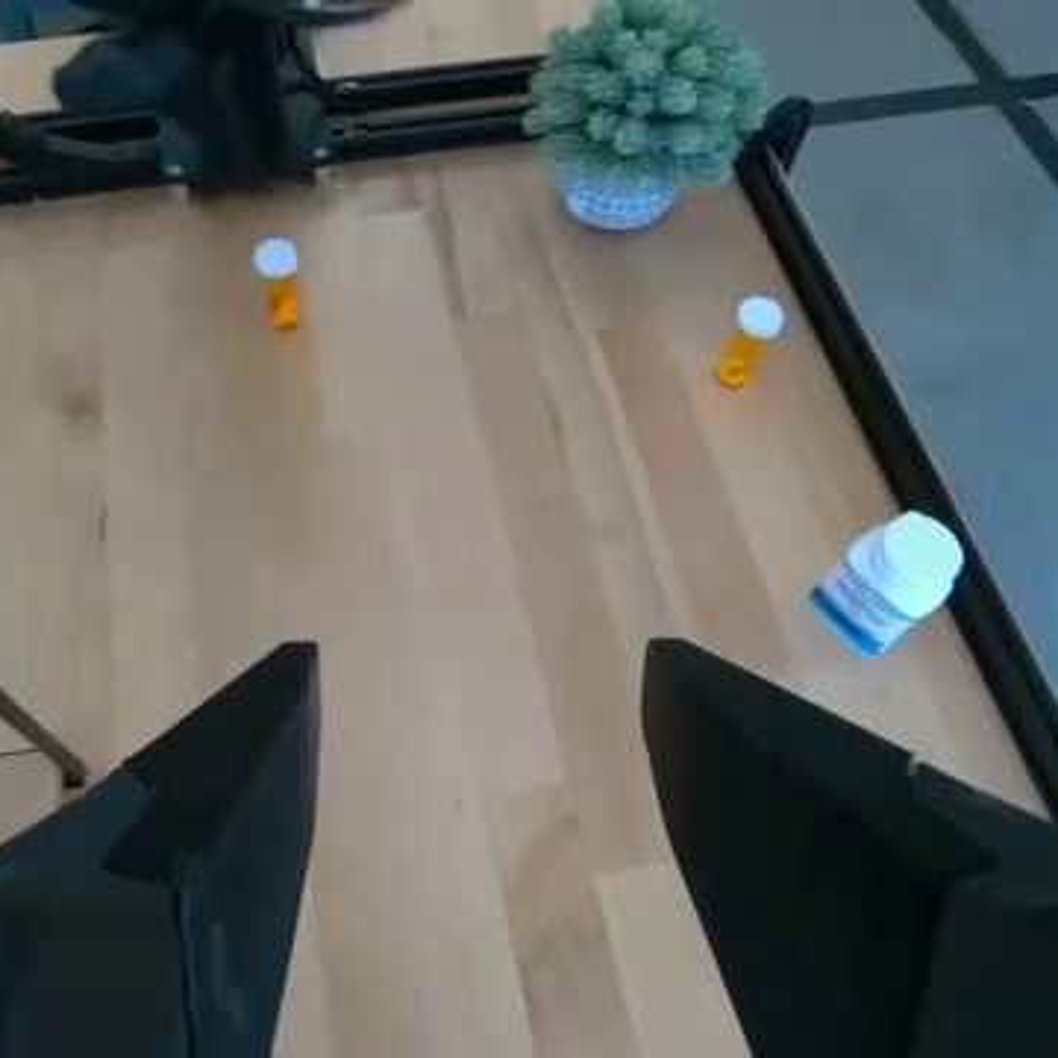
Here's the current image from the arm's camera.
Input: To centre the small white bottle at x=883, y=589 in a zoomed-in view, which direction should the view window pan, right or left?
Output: right
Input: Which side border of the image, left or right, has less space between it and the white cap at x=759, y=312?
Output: right
